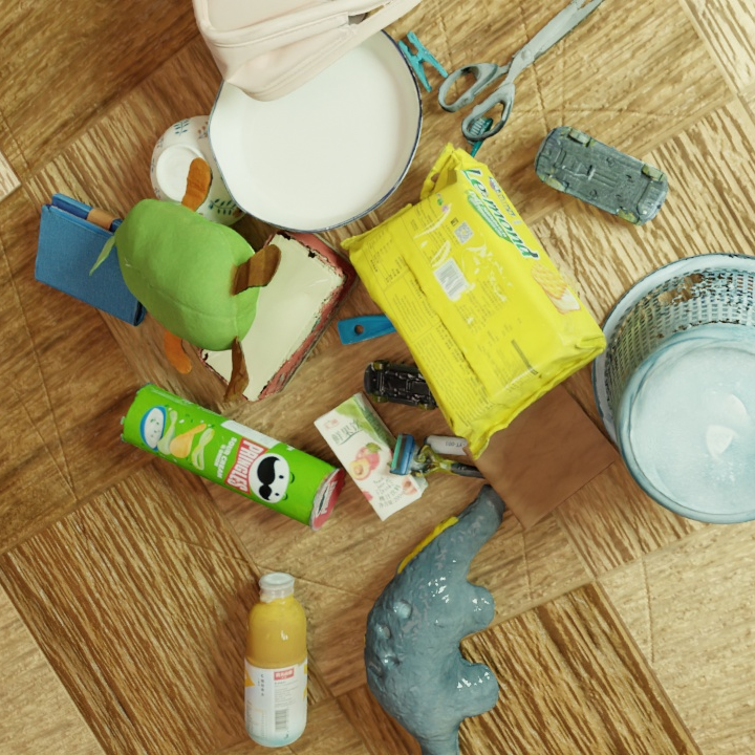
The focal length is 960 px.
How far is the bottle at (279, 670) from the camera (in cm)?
104.9
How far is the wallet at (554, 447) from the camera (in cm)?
91.7
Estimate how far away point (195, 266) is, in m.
0.860
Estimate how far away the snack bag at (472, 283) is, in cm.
86.0
